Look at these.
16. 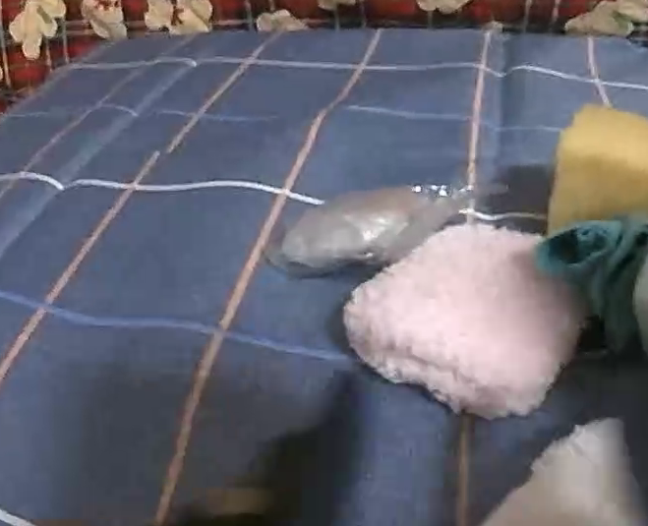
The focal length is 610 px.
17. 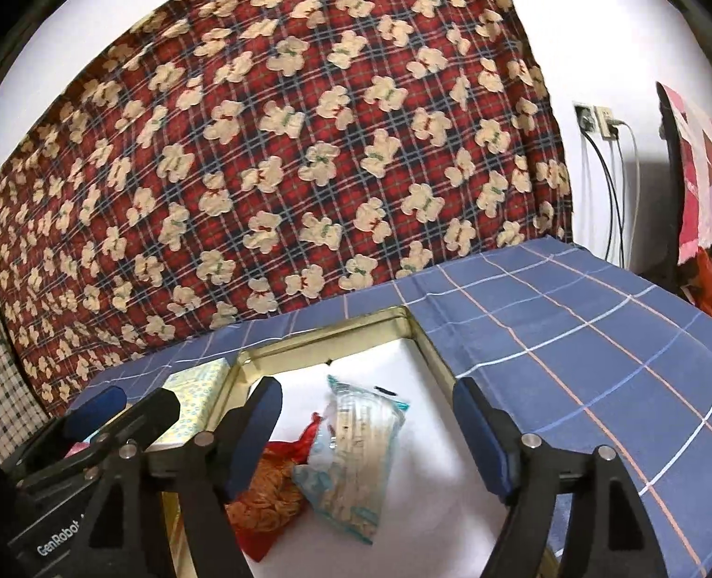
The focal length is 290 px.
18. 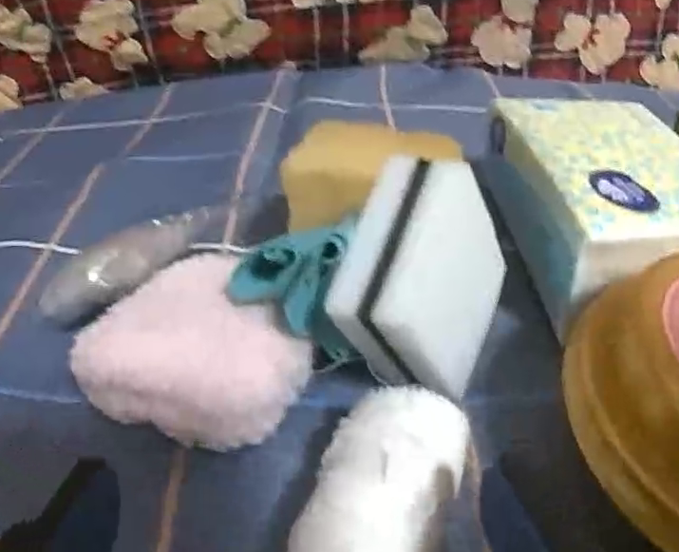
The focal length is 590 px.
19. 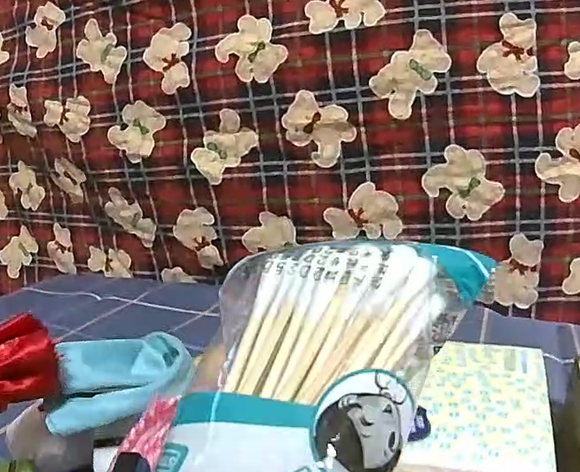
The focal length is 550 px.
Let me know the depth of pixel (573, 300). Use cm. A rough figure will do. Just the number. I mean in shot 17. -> 29
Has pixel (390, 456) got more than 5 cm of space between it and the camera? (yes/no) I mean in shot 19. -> yes
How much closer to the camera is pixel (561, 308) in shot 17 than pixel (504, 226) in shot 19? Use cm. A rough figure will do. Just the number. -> 20
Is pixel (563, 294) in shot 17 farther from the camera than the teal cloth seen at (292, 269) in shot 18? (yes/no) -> yes
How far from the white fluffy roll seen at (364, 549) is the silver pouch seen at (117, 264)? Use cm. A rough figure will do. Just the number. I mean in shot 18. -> 14
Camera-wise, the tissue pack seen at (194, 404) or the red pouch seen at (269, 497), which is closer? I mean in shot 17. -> red pouch
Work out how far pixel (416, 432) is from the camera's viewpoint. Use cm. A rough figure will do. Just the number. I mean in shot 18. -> 14
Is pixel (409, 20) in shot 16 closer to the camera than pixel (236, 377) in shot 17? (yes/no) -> no
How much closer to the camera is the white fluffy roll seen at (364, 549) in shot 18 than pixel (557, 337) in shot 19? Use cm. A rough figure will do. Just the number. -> 33
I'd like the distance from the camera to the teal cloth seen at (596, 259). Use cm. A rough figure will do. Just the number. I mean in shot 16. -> 17
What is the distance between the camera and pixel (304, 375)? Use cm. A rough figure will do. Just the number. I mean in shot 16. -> 20
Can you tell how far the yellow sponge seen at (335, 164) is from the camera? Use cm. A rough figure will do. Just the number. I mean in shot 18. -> 21
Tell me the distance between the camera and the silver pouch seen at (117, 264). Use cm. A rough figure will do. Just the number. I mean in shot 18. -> 20
